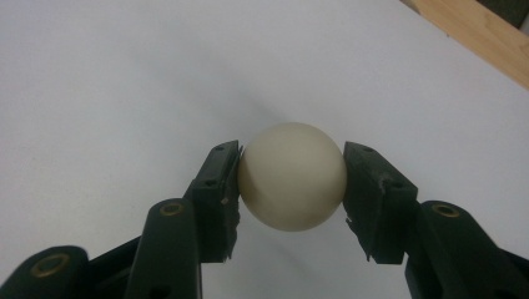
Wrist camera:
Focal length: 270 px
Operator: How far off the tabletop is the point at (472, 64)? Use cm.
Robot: 0.0 cm
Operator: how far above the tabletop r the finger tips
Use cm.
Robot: 8.5 cm
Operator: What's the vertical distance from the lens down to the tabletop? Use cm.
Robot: 19.2 cm
